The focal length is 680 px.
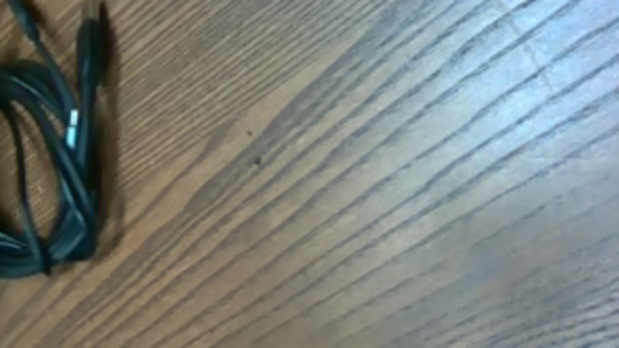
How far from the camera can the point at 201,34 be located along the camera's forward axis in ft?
0.945

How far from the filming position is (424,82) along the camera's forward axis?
10.02 inches

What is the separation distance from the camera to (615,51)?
23.2cm

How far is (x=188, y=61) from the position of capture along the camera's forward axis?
11.47 inches

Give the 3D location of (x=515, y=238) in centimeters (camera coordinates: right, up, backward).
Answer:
(6.8, -2.2, -24.6)

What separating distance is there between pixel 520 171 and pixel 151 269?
162mm

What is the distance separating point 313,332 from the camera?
277 millimetres

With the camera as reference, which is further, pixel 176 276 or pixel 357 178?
pixel 176 276

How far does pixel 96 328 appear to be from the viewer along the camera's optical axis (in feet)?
1.059

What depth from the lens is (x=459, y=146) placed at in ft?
0.824

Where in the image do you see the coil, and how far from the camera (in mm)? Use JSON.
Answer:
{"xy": [11, 261], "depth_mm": 331}

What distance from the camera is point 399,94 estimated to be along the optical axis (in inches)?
10.15

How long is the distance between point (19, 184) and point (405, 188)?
0.200 metres

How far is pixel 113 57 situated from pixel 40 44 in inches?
1.60

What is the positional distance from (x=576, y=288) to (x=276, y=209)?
0.360 feet

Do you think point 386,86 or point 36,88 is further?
point 36,88

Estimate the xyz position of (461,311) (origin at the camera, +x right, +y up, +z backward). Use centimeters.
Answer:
(5.3, -5.0, -25.4)
